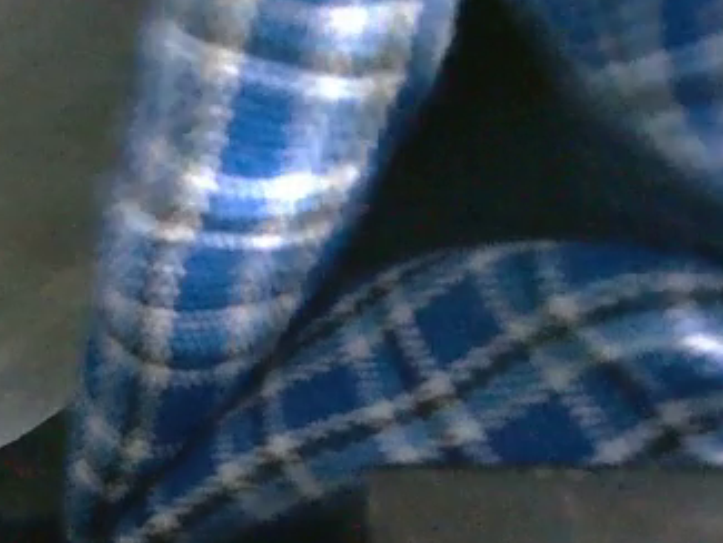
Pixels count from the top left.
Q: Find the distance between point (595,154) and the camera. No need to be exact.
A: About 7 centimetres.
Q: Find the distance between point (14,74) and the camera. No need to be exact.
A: About 7 centimetres.
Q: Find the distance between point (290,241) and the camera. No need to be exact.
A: About 6 centimetres.
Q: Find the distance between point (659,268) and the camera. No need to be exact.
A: About 7 centimetres.
